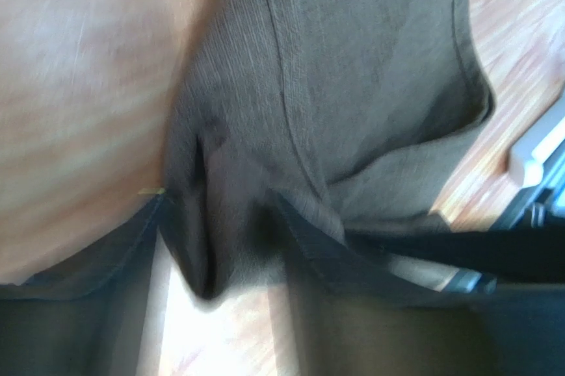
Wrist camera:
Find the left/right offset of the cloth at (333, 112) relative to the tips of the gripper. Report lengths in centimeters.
Right 5.5cm
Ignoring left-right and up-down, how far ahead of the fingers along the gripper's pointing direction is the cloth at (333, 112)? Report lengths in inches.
2.6in
